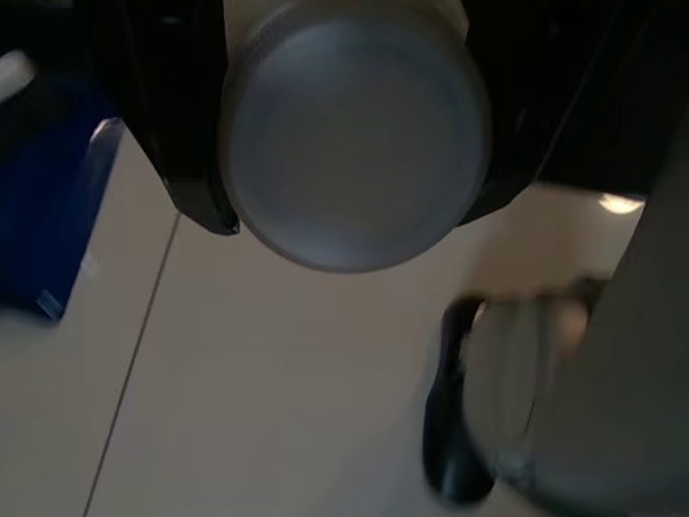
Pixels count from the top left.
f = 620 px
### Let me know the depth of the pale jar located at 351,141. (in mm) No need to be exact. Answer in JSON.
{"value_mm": 79}

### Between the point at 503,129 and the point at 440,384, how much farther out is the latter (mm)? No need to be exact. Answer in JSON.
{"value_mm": 482}

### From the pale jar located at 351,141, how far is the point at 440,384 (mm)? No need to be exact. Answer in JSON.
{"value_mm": 507}

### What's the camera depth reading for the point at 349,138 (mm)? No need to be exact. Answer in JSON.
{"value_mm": 78}

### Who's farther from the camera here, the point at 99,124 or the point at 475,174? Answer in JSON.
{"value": "point at 99,124"}

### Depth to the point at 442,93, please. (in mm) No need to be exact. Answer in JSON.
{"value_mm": 76}

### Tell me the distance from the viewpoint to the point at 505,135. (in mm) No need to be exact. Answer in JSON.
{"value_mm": 81}

